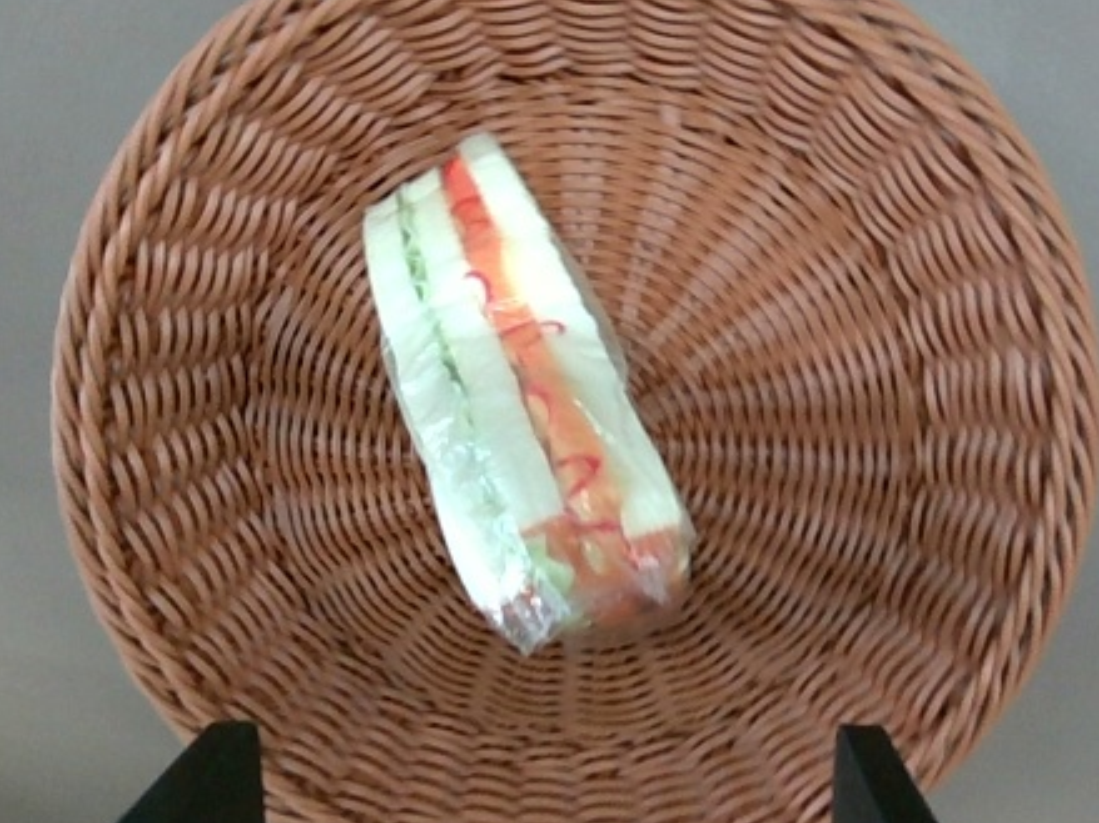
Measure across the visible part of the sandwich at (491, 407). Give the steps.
True span ≈ 5.2 cm
Edges: (412, 440), (618, 355)
Span in pixels = sqrt((618 - 412)^2 + (440 - 355)^2) = 223 px
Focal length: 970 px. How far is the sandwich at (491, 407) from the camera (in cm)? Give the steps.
Distance = focal length * true span / span in pixels = 970 * 5.2 / 223 = 22.6 cm
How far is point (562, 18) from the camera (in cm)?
27.0
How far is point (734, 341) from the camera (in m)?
0.30
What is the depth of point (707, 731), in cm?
32.6
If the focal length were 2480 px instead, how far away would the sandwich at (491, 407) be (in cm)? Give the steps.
Distance = focal length * true span / span in pixels = 2480 * 5.2 / 223 = 57.8 cm
